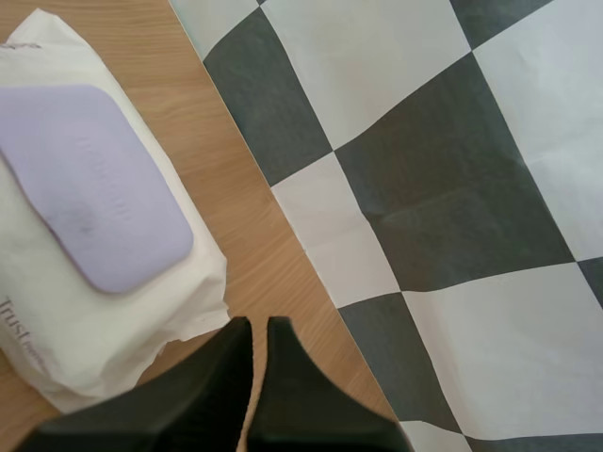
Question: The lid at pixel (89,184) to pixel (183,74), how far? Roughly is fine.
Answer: 22cm.

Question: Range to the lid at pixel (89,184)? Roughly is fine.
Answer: 18cm.

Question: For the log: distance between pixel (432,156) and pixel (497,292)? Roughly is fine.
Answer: 12cm.

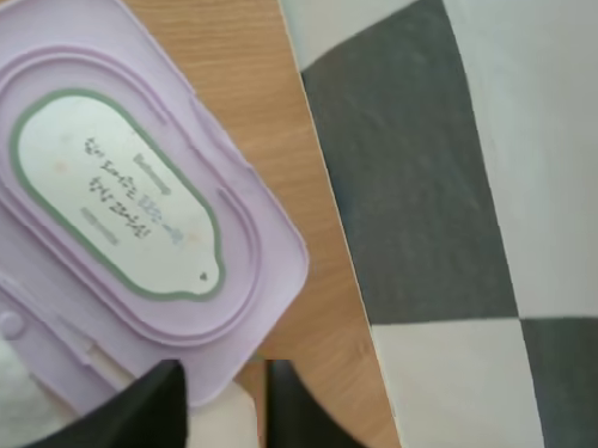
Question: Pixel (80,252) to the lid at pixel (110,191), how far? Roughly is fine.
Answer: 2cm.

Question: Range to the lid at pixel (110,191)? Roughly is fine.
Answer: 12cm.

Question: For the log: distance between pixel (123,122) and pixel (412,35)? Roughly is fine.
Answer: 15cm.

